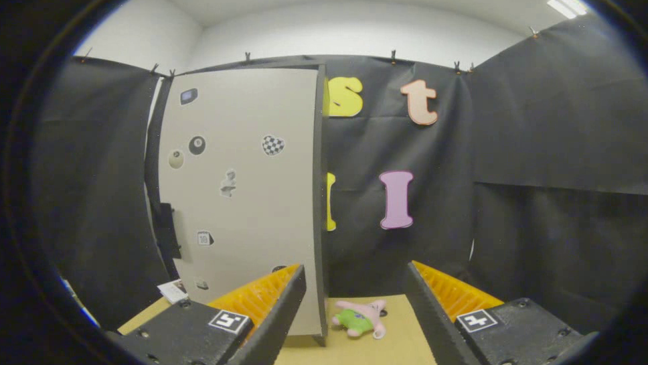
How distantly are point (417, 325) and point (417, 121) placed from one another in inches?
43.07

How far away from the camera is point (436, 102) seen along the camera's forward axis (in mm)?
936

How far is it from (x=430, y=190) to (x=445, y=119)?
429 millimetres

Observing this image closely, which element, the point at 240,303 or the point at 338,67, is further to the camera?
the point at 338,67

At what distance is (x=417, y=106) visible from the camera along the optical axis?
95.8 cm

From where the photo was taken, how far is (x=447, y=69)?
0.903 meters

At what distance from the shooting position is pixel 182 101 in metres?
0.396

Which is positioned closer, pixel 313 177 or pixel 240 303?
pixel 240 303

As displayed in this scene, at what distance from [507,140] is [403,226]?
69.9 cm

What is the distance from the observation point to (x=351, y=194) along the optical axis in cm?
101.8

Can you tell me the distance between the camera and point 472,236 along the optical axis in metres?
0.902

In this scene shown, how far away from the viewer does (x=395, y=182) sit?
997 mm

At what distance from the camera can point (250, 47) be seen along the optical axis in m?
1.048

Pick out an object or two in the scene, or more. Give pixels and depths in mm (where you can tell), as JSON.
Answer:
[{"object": "shoe cabinet", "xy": [243, 192]}, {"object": "small plush toy", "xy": [361, 319], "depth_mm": 639}]

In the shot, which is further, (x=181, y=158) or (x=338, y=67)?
(x=338, y=67)

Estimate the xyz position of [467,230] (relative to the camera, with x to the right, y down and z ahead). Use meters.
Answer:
(0.738, 0.293, 0.915)

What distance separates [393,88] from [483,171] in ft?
2.202

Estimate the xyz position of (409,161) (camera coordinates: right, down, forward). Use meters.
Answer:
(0.410, -0.116, 0.983)
